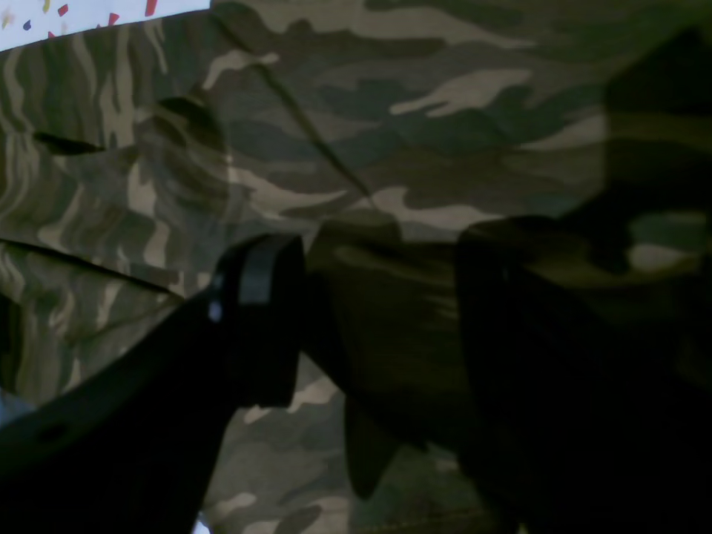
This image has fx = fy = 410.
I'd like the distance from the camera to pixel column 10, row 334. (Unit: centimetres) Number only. 25.3
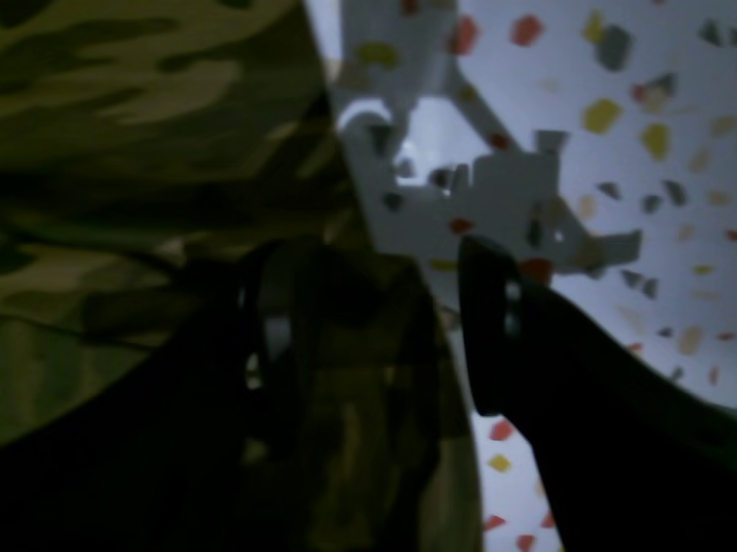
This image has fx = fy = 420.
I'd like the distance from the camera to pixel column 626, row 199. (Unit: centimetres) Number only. 14.8
